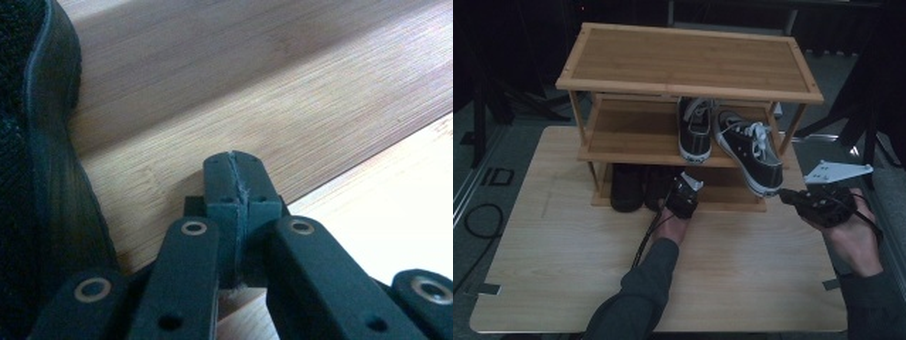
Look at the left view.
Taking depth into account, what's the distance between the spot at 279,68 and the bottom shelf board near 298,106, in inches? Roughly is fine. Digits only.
1
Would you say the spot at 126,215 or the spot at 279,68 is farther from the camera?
spot at 279,68
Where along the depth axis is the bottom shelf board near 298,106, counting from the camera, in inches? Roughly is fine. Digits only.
5
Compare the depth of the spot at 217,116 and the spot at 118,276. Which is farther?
spot at 217,116
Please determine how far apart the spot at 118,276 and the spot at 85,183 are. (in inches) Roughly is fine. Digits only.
3
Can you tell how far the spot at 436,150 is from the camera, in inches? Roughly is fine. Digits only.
5
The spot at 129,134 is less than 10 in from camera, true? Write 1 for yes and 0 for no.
1
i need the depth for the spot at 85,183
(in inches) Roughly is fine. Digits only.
4
